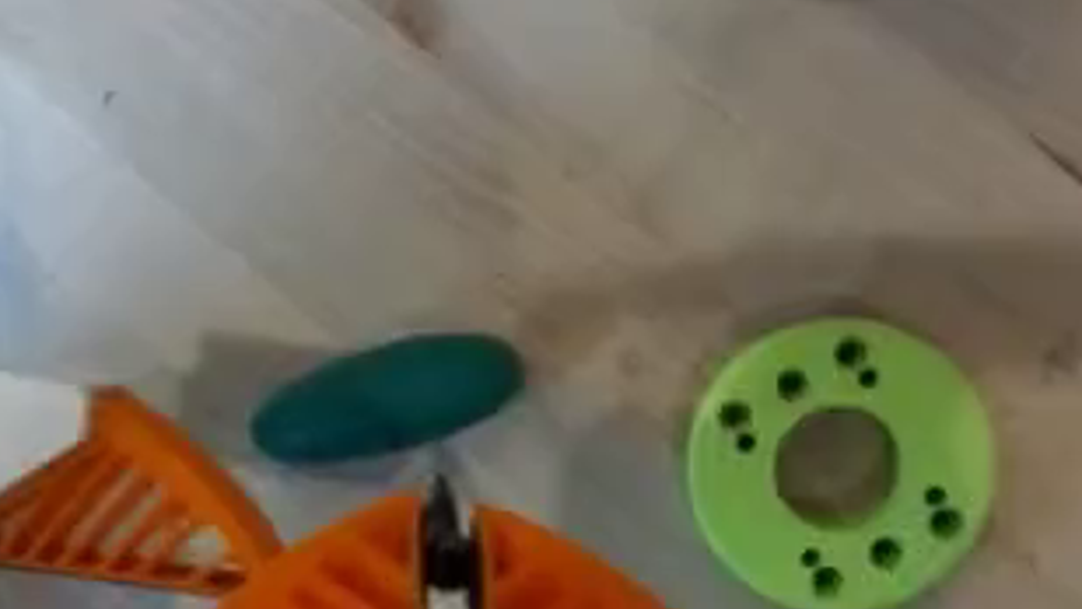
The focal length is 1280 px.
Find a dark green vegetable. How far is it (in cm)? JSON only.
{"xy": [386, 400], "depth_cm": 39.7}
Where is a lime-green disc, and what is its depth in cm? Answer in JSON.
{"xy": [838, 565], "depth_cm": 38.4}
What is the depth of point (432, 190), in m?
0.411
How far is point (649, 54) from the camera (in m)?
0.392
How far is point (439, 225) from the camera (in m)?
0.413
